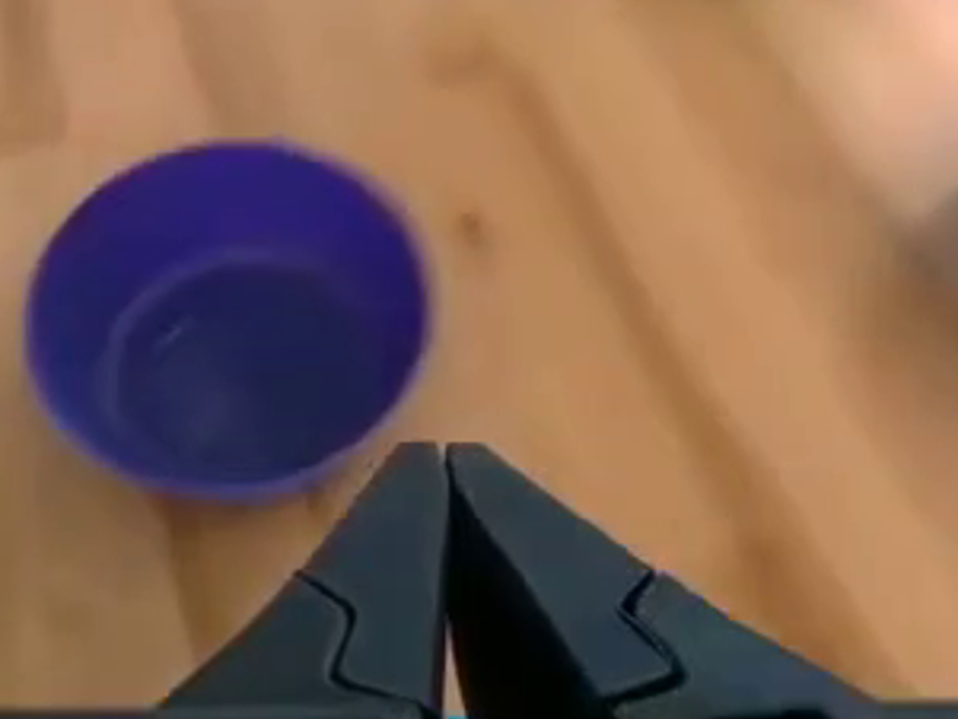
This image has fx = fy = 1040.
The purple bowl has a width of 11.9 centimeters.
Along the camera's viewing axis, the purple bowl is 34.8 centimeters out.
